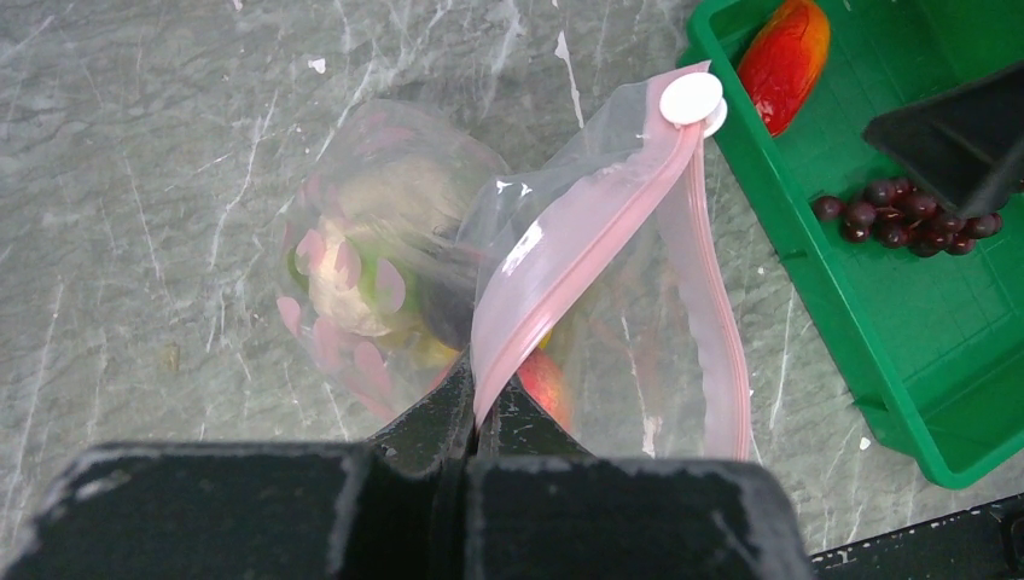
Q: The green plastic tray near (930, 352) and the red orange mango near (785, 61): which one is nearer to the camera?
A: The red orange mango is closer to the camera.
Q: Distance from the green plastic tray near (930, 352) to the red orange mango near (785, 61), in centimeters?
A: They're about 26.4 centimetres apart.
